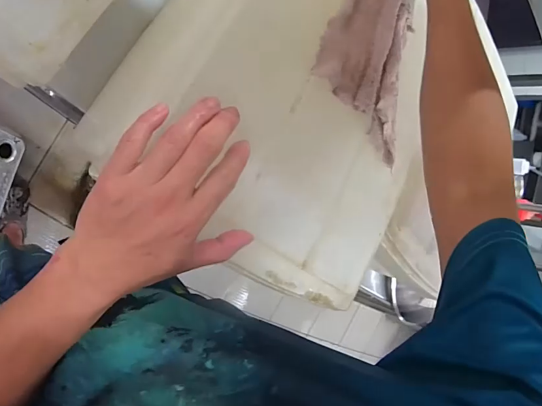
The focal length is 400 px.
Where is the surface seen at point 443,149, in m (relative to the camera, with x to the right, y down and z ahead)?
(0.151, -0.040, 0.325)

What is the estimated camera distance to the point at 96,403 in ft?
0.780

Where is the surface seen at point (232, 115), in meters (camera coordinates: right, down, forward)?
(-0.028, -0.064, 0.288)

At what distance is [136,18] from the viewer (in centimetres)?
44.1

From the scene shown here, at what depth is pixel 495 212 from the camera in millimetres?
300

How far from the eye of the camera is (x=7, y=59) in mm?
205

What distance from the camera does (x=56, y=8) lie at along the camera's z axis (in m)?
0.213

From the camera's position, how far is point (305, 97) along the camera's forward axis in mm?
353

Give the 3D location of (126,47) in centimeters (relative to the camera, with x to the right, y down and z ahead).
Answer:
(-17.6, -18.7, 44.1)

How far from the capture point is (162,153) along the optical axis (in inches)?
10.16

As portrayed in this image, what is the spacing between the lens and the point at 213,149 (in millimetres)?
270

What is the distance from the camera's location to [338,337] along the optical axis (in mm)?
2202

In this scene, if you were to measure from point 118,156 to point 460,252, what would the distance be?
0.833 feet

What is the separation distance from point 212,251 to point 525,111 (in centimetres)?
431.7
